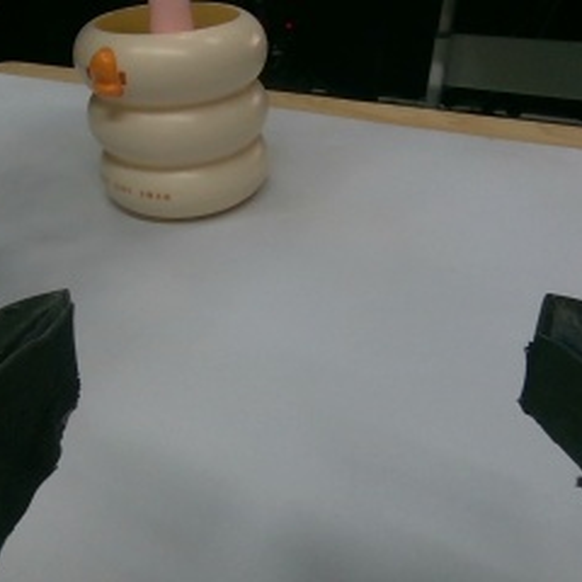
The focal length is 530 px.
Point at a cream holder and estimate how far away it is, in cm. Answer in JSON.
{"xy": [178, 107], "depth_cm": 26.3}
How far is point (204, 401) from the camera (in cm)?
20.0
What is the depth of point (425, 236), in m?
0.28
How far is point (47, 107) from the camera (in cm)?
46.8
